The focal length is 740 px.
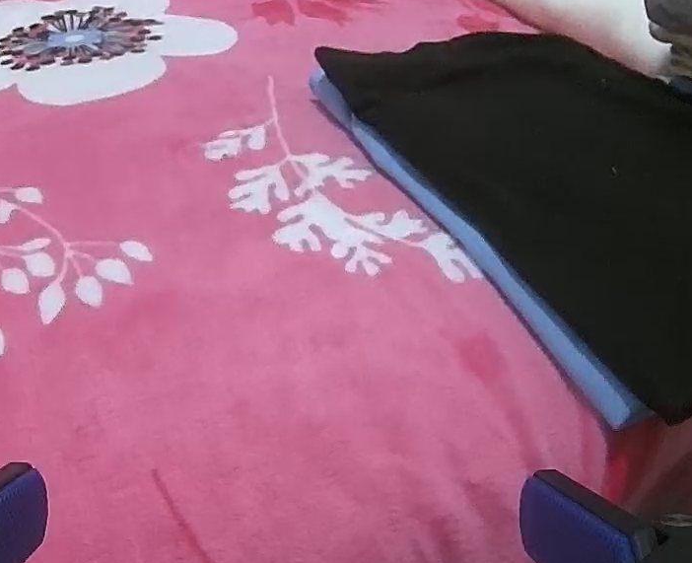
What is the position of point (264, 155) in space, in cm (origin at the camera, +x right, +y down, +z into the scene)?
(-4.2, -6.6, 38.4)

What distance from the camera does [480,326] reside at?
11.67 inches

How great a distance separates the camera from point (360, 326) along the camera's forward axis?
28.9 cm

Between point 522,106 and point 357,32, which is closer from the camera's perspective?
point 522,106

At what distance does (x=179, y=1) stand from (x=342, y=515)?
1.675 feet

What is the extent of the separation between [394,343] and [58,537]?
0.144 m

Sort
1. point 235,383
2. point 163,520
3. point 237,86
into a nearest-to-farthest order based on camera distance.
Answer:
1. point 163,520
2. point 235,383
3. point 237,86

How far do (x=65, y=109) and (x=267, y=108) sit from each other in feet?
0.411

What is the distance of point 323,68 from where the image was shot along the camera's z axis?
0.418 m

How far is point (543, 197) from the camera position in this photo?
337 millimetres

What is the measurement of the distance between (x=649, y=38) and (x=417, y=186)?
292 millimetres

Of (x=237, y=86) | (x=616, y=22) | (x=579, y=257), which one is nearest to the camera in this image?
(x=579, y=257)

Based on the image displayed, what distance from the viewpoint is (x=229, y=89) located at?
1.508ft

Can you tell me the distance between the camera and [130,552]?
0.675 ft

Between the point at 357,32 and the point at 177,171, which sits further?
the point at 357,32

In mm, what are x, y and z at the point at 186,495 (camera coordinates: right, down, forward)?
(-50, 68, 224)

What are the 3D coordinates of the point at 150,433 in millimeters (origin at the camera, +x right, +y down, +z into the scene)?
(-65, 51, 239)

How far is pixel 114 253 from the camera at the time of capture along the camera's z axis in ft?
1.018

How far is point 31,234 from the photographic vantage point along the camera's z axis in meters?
0.318

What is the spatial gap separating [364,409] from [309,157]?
0.171m

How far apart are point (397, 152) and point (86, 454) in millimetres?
217

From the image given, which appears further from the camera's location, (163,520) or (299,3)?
(299,3)

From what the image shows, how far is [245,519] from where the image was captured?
22.2 cm
